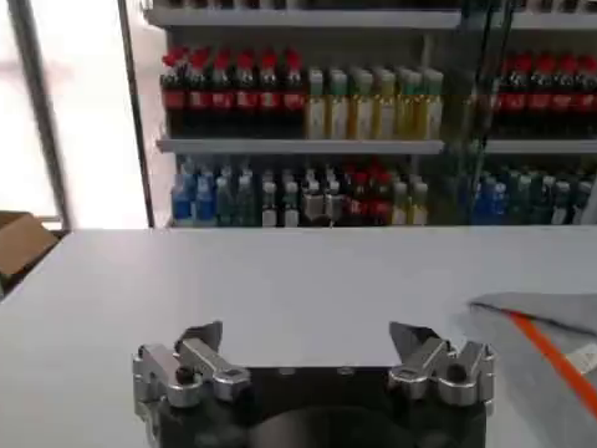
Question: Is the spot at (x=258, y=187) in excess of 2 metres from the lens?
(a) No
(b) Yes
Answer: (a) No

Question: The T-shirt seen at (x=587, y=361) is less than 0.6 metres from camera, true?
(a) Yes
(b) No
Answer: (a) Yes

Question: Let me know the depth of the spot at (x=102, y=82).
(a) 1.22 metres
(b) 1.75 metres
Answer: (b) 1.75 metres

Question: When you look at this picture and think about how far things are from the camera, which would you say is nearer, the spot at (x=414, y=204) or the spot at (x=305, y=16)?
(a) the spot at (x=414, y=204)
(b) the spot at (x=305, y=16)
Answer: (b) the spot at (x=305, y=16)

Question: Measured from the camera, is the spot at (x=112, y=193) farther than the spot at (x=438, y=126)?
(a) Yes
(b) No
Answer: (a) Yes

